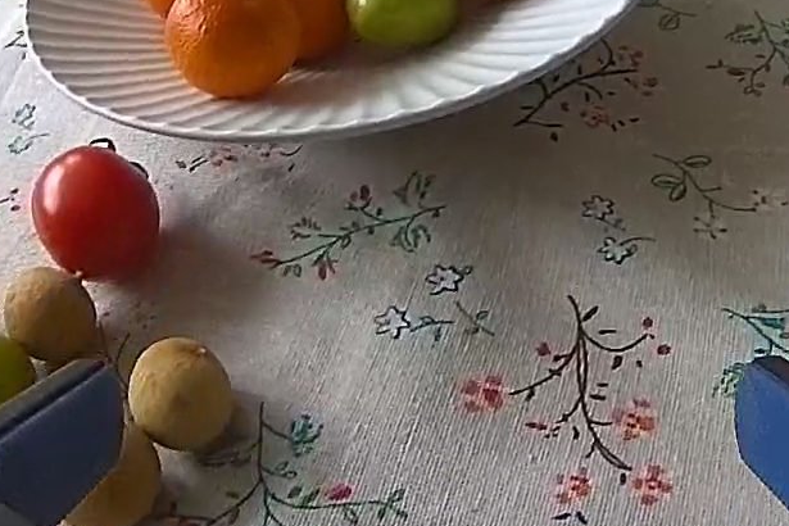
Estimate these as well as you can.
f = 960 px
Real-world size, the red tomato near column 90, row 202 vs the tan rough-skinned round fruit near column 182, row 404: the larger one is the red tomato.
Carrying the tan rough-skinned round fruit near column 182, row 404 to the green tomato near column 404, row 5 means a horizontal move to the right in the frame.
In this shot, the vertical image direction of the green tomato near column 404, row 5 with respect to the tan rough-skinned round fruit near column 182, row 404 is up.
